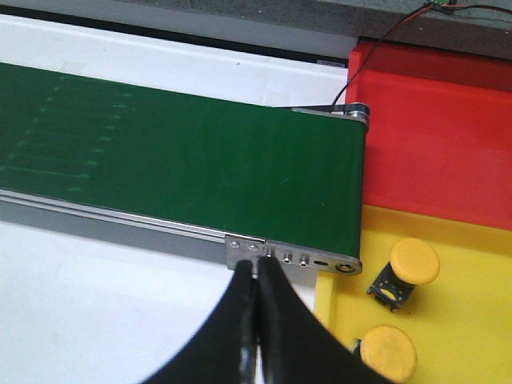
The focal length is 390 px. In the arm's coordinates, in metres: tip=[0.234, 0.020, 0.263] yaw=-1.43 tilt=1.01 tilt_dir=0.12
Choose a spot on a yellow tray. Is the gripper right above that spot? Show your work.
Yellow tray: pixel (456, 318)
Spot straight below the gripper: below the image
Error right in the image ~ 0.184 m
Error up in the image ~ 0.073 m
Image right, in the arm's axes = (cos(yaw), sin(yaw)) = (cos(-1.43), sin(-1.43)) = (0.140, -0.990)
Image up, in the arm's axes = (-sin(yaw), cos(yaw)) = (0.990, 0.140)
Move = error right * image right + error up * image up = 0.184 * (0.140, -0.990) + 0.073 * (0.990, 0.140) = (0.098, -0.172) m
Goal = tip + move = (0.234, 0.020) + (0.098, -0.172) = (0.332, -0.152) m
Length of the move = sqrt(0.098**2 + (-0.172)**2) = 0.198 m
Lined up (within 0.02 m)? 0.198 >= 0.02, so no
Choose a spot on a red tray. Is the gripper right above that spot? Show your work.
Red tray: pixel (438, 160)
Spot straight below the gripper: below the image
Error right in the image ~ 0.217 m
Error up in the image ~ 0.252 m
Image right, in the arm's axes = (cos(yaw), sin(yaw)) = (cos(-1.43), sin(-1.43)) = (0.140, -0.990)
Image up, in the arm's axes = (-sin(yaw), cos(yaw)) = (0.990, 0.140)
Move = error right * image right + error up * image up = 0.217 * (0.140, -0.990) + 0.252 * (0.990, 0.140) = (0.280, -0.180) m
Goal = tip + move = (0.234, 0.020) + (0.280, -0.180) = (0.514, -0.160) m
Length of the move = sqrt(0.280**2 + (-0.180)**2) = 0.333 m
Lined up (within 0.02 m)? 0.333 >= 0.02, so no
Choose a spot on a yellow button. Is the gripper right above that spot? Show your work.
Yellow button: pixel (413, 259)
Spot straight below the gripper: below the image
Error right in the image ~ 0.124 m
Error up in the image ~ 0.092 m
Image right, in the arm's axes = (cos(yaw), sin(yaw)) = (cos(-1.43), sin(-1.43)) = (0.140, -0.990)
Image up, in the arm's axes = (-sin(yaw), cos(yaw)) = (0.990, 0.140)
Move = error right * image right + error up * image up = 0.124 * (0.140, -0.990) + 0.092 * (0.990, 0.140) = (0.108, -0.110) m
Goal = tip + move = (0.234, 0.020) + (0.108, -0.110) = (0.342, -0.090) m
Length of the move = sqrt(0.108**2 + (-0.110)**2) = 0.154 m
Lined up (within 0.02 m)? 0.154 >= 0.02, so no
